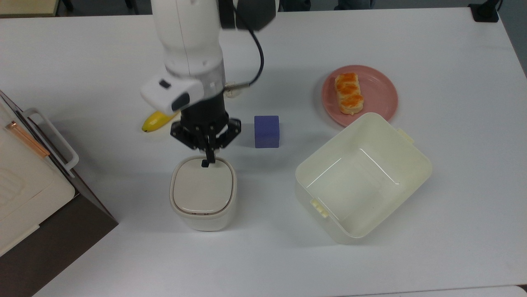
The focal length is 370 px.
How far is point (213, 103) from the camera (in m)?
0.578
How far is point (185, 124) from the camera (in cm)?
63.3
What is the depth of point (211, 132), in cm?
63.7
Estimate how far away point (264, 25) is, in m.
0.568
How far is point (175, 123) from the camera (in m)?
0.656
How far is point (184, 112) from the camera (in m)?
0.593
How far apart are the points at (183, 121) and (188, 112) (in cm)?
4.7
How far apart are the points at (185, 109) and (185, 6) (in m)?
0.178
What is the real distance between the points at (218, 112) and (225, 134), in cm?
7.5
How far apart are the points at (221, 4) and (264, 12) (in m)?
0.063
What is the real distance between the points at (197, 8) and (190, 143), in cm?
27.2
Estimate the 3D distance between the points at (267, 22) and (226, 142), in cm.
22.2
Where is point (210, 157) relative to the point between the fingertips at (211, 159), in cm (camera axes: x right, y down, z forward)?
-0.1, -0.3, -1.0
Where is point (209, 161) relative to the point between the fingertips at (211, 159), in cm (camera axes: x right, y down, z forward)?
-0.3, 0.5, -1.1
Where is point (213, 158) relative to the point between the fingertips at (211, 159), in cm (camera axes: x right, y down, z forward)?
0.5, -0.1, -1.7
